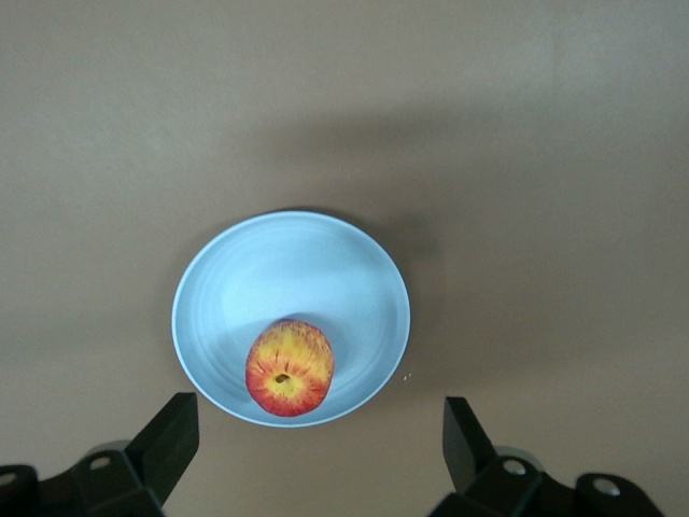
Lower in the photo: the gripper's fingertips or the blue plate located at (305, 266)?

the gripper's fingertips

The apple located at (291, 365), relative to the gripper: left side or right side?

left

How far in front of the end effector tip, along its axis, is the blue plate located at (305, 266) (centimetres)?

19.8

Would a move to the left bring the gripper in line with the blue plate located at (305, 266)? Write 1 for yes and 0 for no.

1

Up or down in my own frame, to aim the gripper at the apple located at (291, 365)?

down

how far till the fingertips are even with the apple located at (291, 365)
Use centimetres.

15.2

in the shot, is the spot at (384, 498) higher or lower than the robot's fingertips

lower

